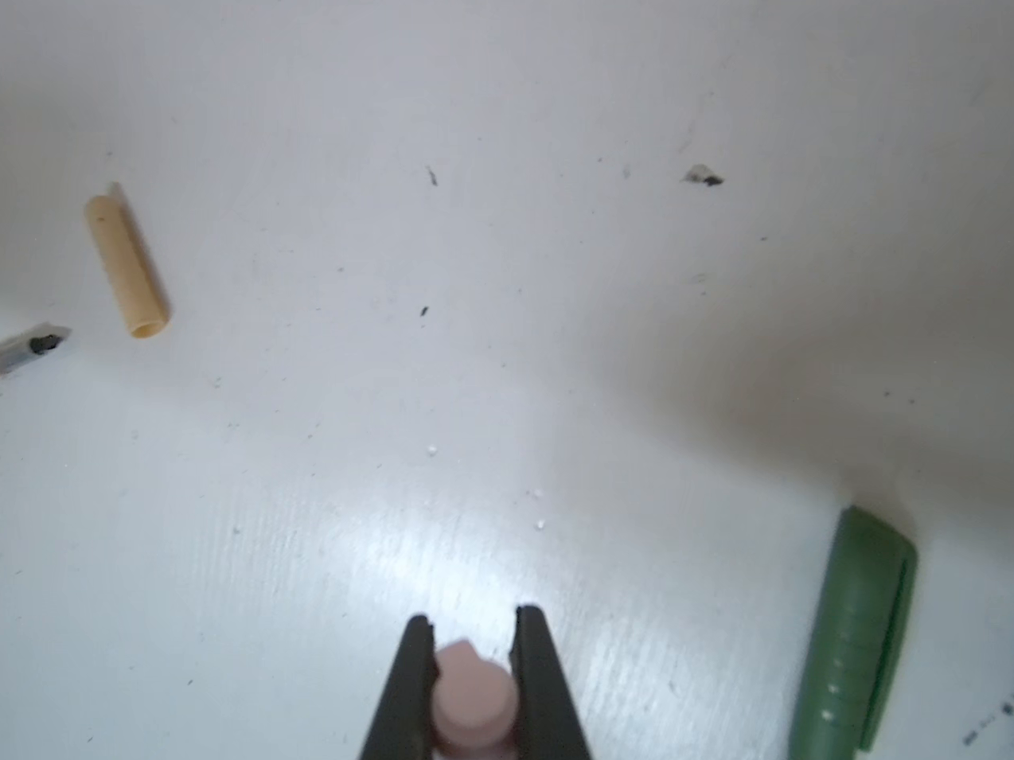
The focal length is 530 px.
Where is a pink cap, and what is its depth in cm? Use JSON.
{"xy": [473, 687], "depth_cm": 7.5}
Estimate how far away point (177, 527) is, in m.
0.220
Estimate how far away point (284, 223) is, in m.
0.193
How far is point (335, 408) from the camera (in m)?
0.187
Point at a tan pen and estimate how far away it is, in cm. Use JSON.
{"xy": [33, 343], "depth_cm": 24.3}
